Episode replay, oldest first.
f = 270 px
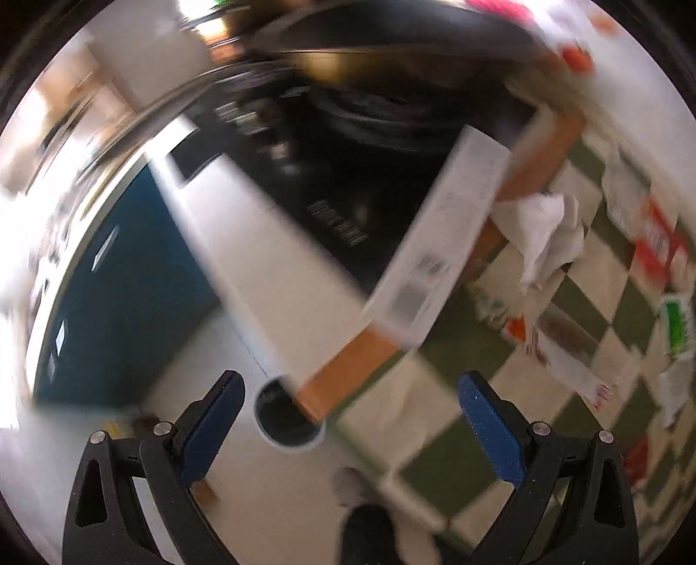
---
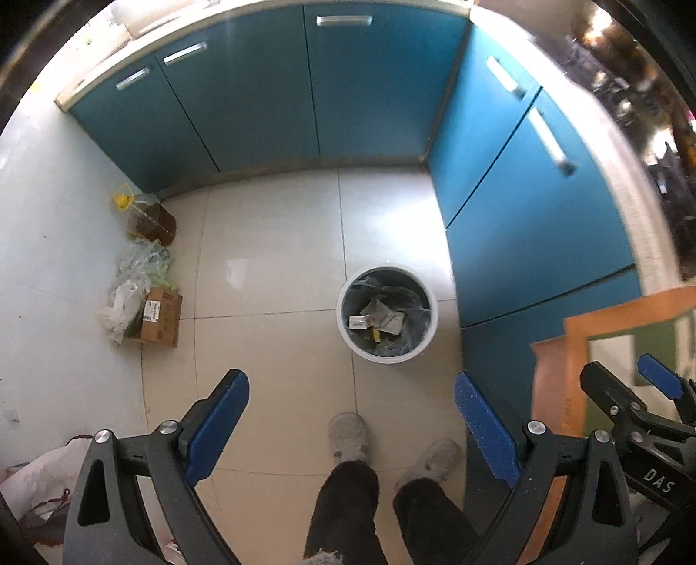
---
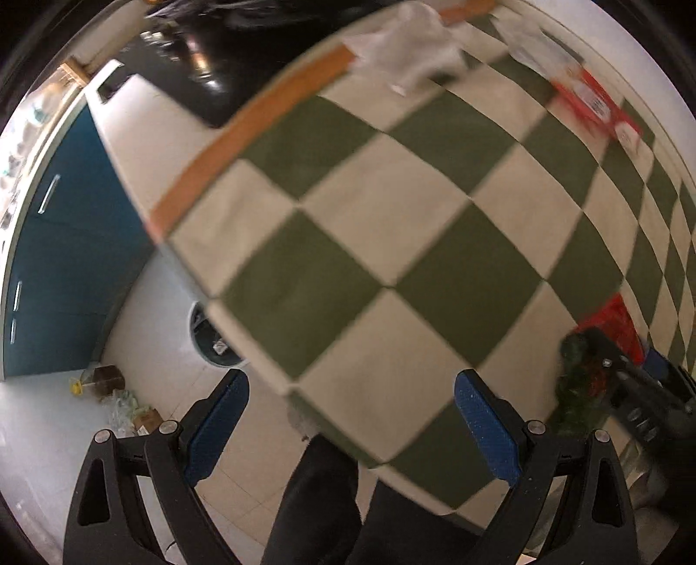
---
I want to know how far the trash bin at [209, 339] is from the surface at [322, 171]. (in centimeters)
79.8 cm
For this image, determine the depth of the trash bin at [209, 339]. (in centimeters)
79.1 cm
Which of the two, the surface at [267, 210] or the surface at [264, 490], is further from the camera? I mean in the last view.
the surface at [264, 490]
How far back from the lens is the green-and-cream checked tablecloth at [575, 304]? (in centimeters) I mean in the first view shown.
18.3 cm
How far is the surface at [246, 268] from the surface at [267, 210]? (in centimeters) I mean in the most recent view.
4.3 cm
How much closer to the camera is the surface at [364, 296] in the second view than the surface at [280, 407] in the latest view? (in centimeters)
17.5 cm
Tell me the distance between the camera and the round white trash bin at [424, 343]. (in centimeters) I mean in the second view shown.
62.1 cm
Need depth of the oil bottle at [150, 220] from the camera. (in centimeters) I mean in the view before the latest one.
80.1 cm
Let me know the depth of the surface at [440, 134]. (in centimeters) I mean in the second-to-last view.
75.4 cm
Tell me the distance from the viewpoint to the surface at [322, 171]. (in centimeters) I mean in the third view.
17.1 cm
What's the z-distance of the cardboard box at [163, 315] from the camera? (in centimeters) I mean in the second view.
79.0 cm
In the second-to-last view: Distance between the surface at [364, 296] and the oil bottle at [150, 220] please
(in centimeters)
87.5 cm
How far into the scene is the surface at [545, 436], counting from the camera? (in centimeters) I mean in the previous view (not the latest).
6.0 cm
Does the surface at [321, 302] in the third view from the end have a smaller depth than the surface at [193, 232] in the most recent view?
no
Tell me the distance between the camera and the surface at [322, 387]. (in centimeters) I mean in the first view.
21.3 cm
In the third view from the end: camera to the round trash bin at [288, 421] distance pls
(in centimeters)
86.6 cm
